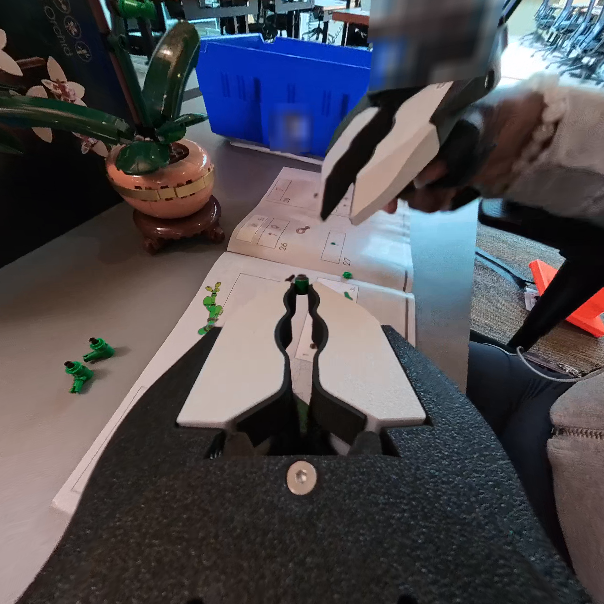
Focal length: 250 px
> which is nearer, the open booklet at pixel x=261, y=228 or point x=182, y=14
open booklet at pixel x=261, y=228
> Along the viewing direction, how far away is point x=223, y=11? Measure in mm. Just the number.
1990
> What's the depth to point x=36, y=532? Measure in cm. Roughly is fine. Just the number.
12
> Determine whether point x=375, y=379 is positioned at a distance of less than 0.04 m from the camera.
no
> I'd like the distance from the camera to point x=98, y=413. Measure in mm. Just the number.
150
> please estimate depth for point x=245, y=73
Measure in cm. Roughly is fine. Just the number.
32
